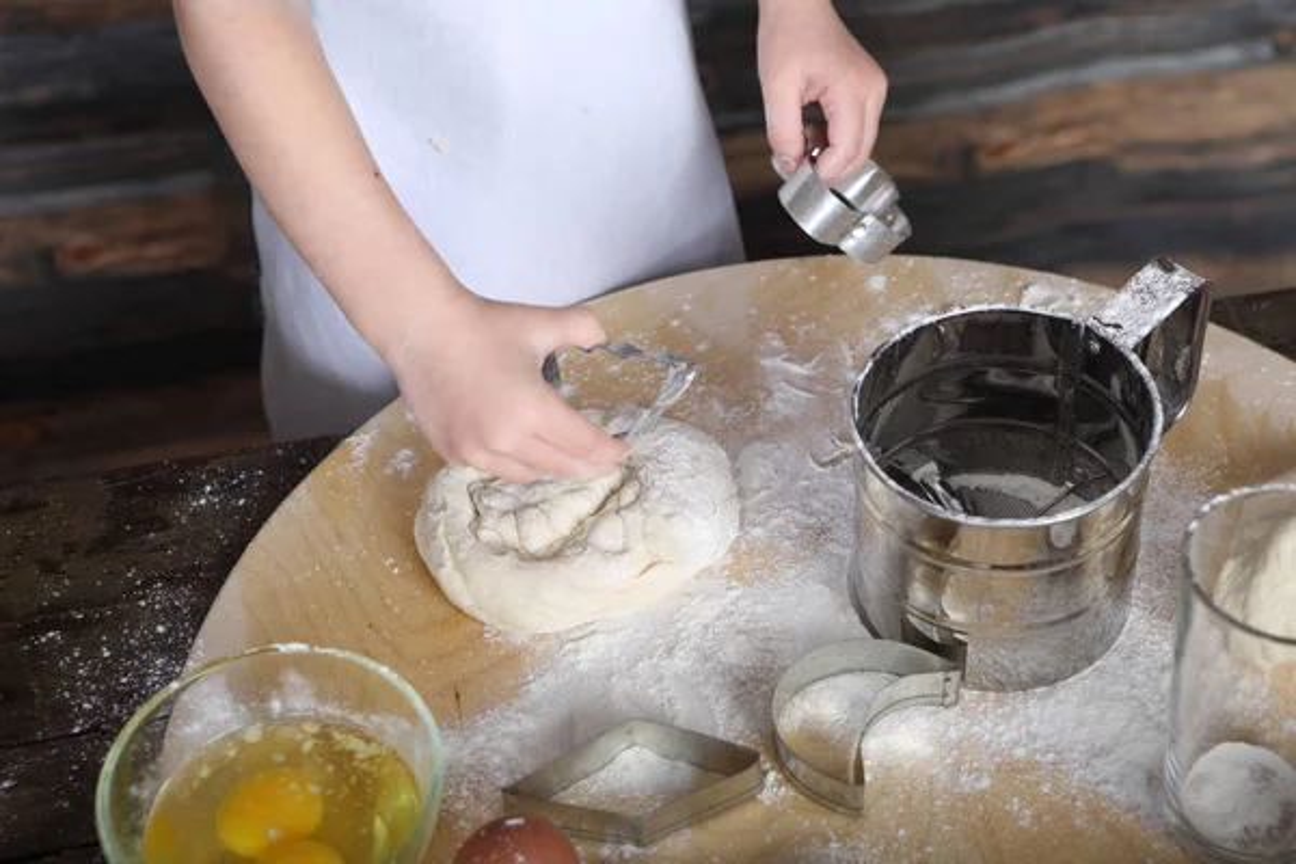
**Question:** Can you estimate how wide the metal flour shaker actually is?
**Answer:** approximately 103 mm

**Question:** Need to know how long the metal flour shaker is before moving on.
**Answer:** approximately 144 mm

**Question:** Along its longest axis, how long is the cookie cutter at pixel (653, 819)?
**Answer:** approximately 79 mm

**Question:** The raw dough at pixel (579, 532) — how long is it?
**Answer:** approximately 106 mm

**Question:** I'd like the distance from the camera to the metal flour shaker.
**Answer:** approximately 797 mm

